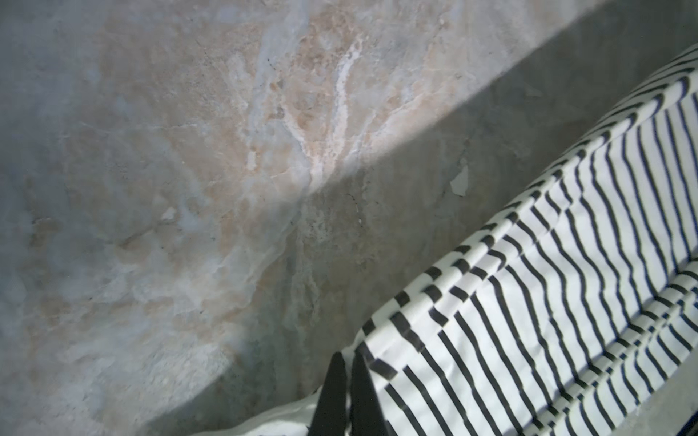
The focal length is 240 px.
Camera distance of point <221, 286> (cm)? Reply in plain English.
That's 15.1 centimetres.
how far point <158, 316> from point <435, 188>
Use cm. Reply in plain English.
About 19.3 centimetres, straight-line.
the depth at point <220, 256> (cm)? Reply in plain English.
Estimated at 14.9 centimetres.
Compute the depth of point <251, 358> in camera coordinates. Use cm. Reply in plain English.
Its depth is about 16.0 centimetres.
Tell me: point <207, 81> or point <317, 375>, which is nearer the camera? Reply in plain English.
Point <207, 81> is closer.
Estimate the camera's range to point <158, 316>. Use cm. Reply in plain English.
It's 14.5 centimetres away.
Tell me the distance between the camera and point <435, 188>. Use cm. Reply in plain English.
Approximately 17.5 centimetres.
